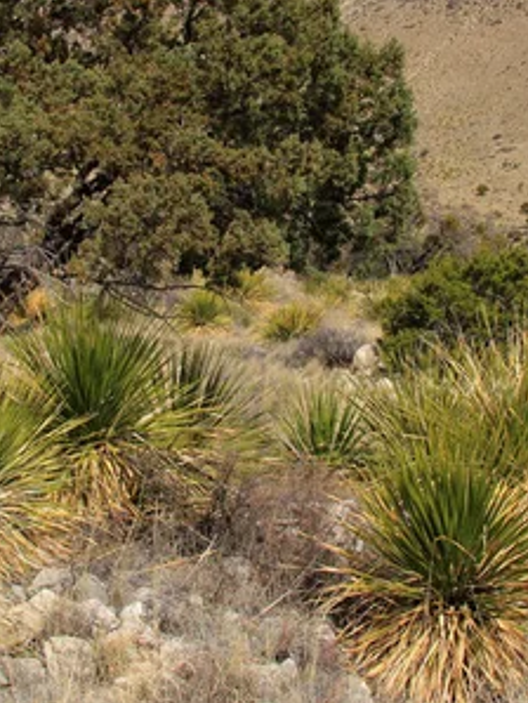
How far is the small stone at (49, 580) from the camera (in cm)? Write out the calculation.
Endpoints: (29, 583), (73, 578)
Physical size ≈ 24.2 cm
Apparent size = √((73 − 29)² + (583 − 578)²) = 44 px
Focal length ≈ 970 px
Depth = focal length × physical size ÷ apparent size = 970 × 24.2 ÷ 44 = 533.5 cm
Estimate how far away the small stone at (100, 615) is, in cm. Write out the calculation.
Endpoints: (87, 598), (110, 631)
Physical size ≈ 20.2 cm
Apparent size = √((110 − 87)² + (631 − 598)²) = 40 px
Depth = focal length × physical size ÷ apparent size = 970 × 20.2 ÷ 40 = 489.9 cm
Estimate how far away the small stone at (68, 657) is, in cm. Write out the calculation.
Endpoints: (42, 657), (93, 657)
Physical size ≈ 23.6 cm
Apparent size = 93 − 42 = 51 px
Depth = focal length × physical size ÷ apparent size = 970 × 23.6 ÷ 51 = 448.9 cm
